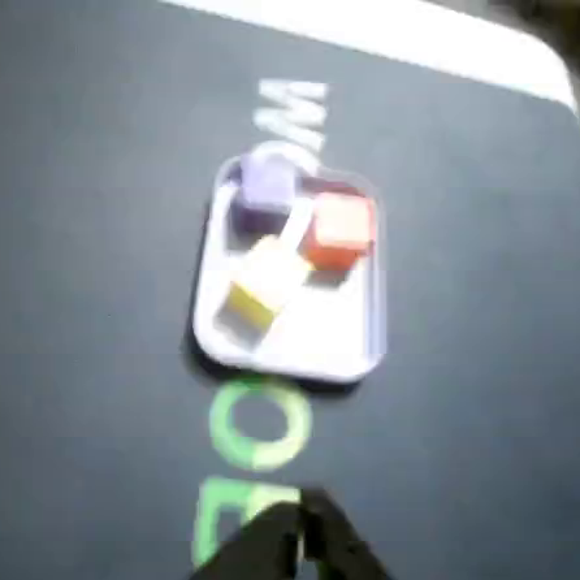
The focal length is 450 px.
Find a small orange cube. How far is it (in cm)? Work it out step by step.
Position in the image: (342, 228)
Opposite edges: (310, 227), (373, 238)
Apparent size = √((373 - 310)² + (238 - 227)²) = 64 px
Real size ≈ 2.7 cm
Distance from the camera = focal length × real size / apparent size = 450 × 2.7 / 64 = 19.0 cm
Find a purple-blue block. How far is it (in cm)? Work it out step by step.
Position in the image: (262, 207)
Opposite edges: (240, 189), (293, 200)
Apparent size = √((293 - 240)² + (200 - 189)²) = 54 px
Real size ≈ 2.2 cm
Distance from the camera = focal length × real size / apparent size = 450 × 2.2 / 54 = 18.3 cm
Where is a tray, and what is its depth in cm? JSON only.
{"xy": [325, 337], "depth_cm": 19.2}
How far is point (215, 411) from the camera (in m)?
0.168
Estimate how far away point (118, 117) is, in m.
0.201
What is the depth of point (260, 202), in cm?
18.1
